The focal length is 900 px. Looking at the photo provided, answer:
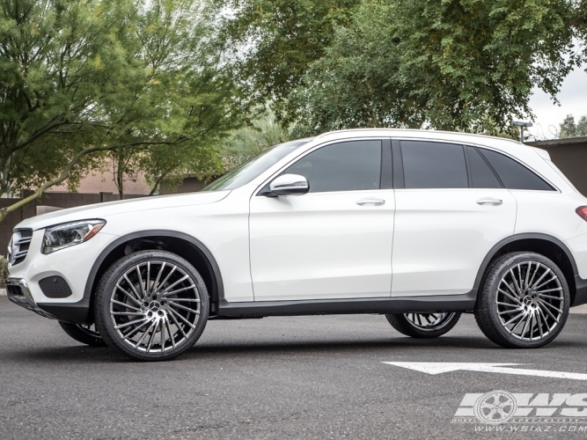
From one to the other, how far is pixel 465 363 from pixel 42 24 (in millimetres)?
16796

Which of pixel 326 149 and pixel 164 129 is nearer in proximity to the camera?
pixel 326 149

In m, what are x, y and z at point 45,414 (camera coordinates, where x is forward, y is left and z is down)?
(4.96, 1.37, 1.07)

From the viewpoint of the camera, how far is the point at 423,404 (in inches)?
204

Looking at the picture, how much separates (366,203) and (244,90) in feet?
82.4

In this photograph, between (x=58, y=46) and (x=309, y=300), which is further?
(x=58, y=46)

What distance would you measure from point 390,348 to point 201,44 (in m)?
20.7

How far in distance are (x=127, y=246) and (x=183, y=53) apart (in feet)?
67.3

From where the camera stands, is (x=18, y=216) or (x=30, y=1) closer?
(x=30, y=1)

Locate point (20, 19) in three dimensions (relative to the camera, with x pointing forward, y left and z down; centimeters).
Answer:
(2126, 644, -472)

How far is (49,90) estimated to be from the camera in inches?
856

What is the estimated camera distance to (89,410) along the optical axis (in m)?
5.06

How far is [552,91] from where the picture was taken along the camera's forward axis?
22.8 m

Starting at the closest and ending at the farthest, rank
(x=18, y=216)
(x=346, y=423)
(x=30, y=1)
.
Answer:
(x=346, y=423), (x=30, y=1), (x=18, y=216)

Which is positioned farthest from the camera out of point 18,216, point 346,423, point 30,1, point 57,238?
point 18,216

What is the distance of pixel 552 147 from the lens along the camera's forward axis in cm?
2226

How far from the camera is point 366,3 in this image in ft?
91.7

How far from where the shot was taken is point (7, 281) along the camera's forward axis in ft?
24.7

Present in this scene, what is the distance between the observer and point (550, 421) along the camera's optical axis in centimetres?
469

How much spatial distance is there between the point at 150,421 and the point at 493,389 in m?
2.19

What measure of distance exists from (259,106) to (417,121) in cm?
1035

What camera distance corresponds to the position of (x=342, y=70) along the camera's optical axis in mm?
25655

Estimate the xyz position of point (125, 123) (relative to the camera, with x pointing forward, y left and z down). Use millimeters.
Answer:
(23889, 4463, -2559)
